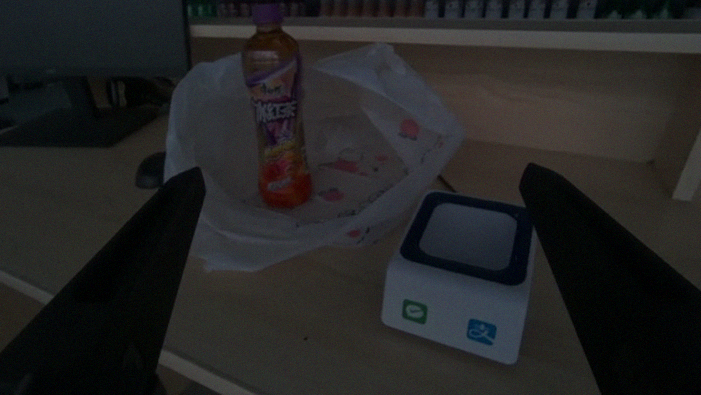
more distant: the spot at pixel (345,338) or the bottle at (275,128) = the bottle at (275,128)
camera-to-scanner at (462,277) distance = 29.3 centimetres
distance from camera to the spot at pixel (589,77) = 54.9 centimetres
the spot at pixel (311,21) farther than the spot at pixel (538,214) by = 49.2 centimetres
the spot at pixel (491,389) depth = 28.6 centimetres
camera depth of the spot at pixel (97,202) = 53.0 centimetres
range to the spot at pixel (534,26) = 49.2 centimetres
